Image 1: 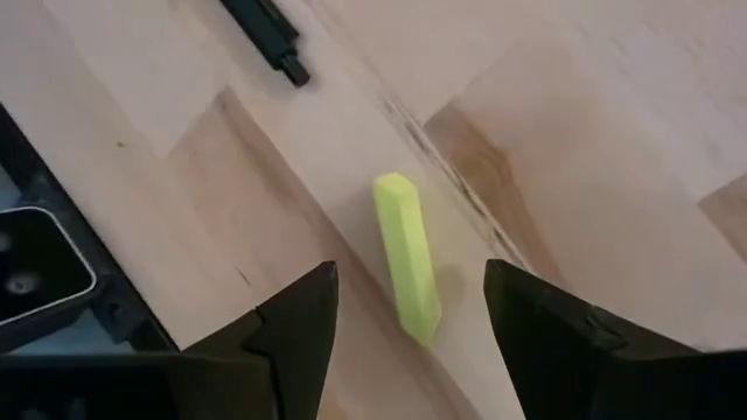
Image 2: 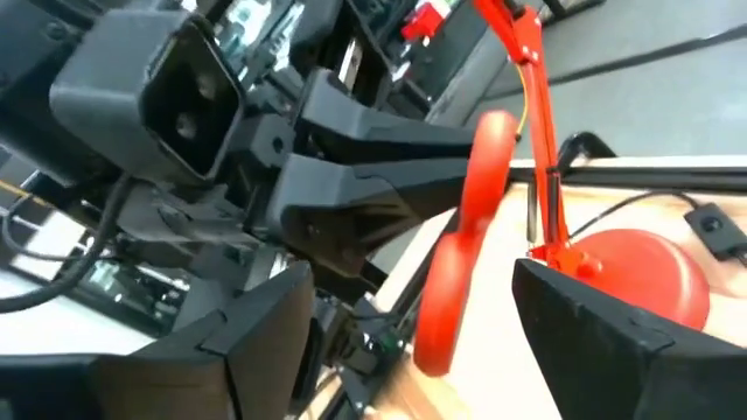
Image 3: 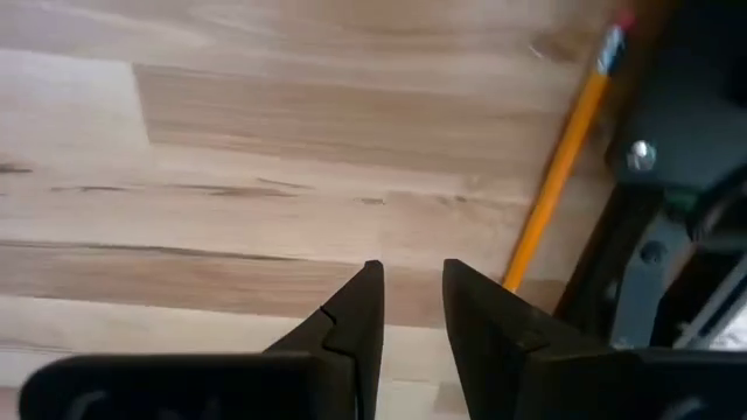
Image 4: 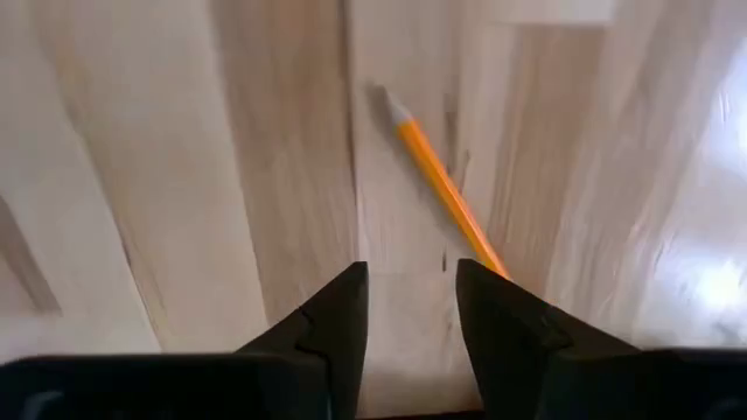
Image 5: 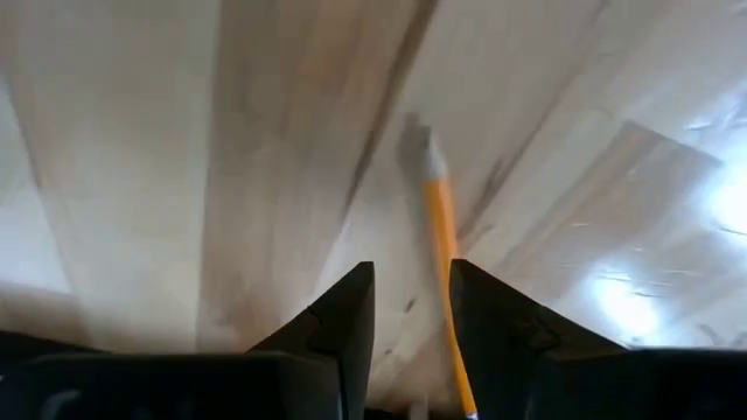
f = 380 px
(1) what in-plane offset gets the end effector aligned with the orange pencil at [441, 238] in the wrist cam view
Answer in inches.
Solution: 0.3 right, 0.2 up
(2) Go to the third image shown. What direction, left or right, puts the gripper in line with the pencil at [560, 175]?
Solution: right
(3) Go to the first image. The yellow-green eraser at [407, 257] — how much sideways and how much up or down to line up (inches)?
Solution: 0.1 left, 0.1 up
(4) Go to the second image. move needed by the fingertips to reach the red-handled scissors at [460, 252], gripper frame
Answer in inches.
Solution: 0.5 right, 0.3 up, 0.0 forward
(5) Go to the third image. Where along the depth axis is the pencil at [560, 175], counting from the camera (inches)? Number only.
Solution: 6.3
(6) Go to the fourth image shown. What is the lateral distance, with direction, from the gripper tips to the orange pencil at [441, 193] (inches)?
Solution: 0.5 right
